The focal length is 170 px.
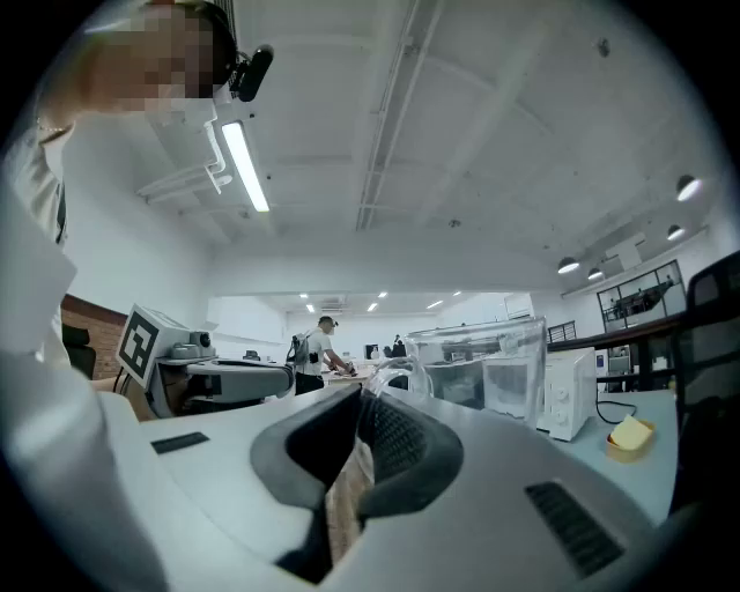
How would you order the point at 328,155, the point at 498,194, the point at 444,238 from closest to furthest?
the point at 328,155, the point at 498,194, the point at 444,238

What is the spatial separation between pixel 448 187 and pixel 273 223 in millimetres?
3173

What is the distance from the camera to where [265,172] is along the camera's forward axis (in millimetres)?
1999

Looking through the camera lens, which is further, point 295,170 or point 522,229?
point 522,229

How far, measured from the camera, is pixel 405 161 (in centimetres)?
223.8

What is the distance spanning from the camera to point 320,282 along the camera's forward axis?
310.7 centimetres

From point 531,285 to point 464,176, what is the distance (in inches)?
155.91

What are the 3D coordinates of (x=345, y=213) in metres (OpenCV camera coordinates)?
(-0.432, -1.517, 3.002)

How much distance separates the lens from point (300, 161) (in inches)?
77.09

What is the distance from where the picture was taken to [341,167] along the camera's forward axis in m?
2.148

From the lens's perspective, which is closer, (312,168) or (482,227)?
(312,168)

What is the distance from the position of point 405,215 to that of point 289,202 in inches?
86.51

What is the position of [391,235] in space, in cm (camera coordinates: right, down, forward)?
(46.8, -126.7, 349.7)

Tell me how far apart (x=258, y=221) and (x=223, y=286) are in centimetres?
138.4

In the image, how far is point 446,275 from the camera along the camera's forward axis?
141.52 inches

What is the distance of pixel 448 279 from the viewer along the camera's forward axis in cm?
359.1

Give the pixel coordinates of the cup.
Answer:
(481, 370)

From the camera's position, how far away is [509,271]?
12.923 feet
